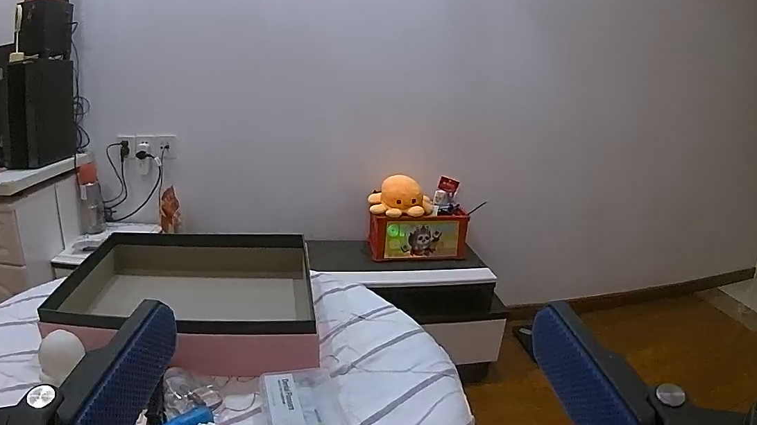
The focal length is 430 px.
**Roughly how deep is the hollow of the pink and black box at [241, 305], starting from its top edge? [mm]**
52

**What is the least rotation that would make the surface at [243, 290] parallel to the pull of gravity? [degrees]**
89

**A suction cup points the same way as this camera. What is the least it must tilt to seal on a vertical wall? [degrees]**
17

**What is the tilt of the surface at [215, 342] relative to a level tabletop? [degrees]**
85

